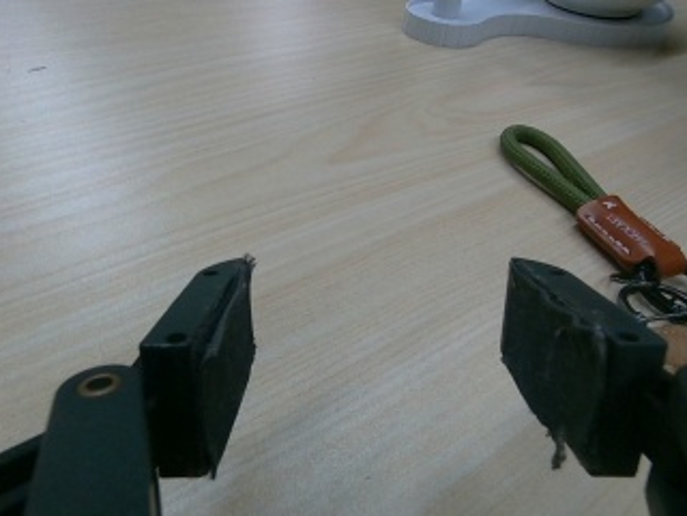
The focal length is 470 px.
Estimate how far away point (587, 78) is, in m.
0.305
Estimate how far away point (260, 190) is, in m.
0.193
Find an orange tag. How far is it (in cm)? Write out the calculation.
Location: (627, 237)
Edges: (587, 205), (672, 274)
Apparent size = sqrt((672 - 587)^2 + (274 - 205)^2) = 109 px
True size ≈ 4.0 cm
Distance from the camera = focal length * true size / apparent size = 470 * 4.0 / 109 = 17.2 cm
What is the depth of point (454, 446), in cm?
12.4
